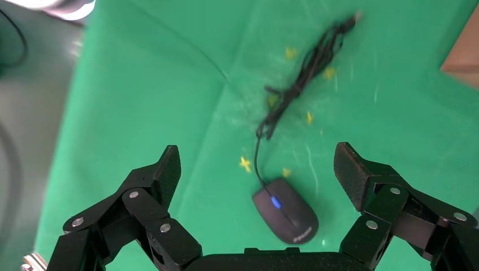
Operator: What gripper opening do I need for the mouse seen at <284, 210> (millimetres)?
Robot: 58mm or so.
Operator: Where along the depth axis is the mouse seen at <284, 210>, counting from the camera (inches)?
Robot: It's about 12.4in away.
